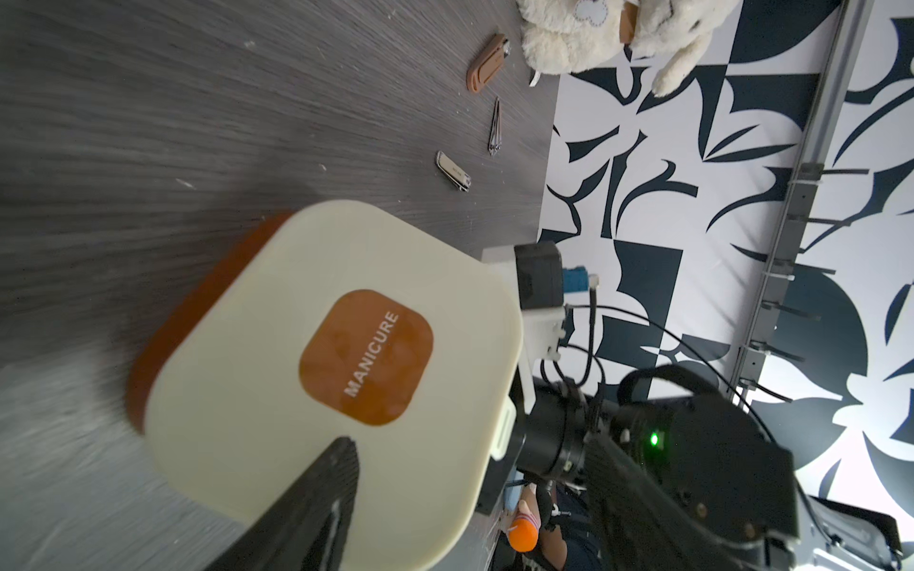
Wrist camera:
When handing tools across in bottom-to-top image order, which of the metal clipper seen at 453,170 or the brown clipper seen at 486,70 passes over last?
the brown clipper

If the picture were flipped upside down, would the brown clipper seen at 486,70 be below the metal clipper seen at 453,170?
yes

